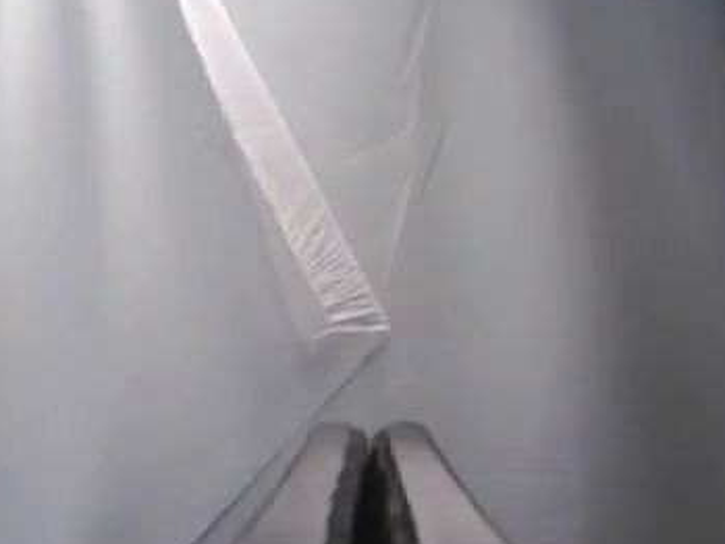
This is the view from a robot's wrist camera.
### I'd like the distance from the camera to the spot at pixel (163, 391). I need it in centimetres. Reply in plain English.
Depth: 115.6 cm.

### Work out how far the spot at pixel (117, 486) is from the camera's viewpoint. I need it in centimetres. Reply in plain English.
Looks like 115.8 cm.

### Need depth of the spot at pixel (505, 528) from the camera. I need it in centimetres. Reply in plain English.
Depth: 118.4 cm.

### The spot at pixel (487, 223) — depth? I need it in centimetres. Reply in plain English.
About 116.3 cm from the camera.

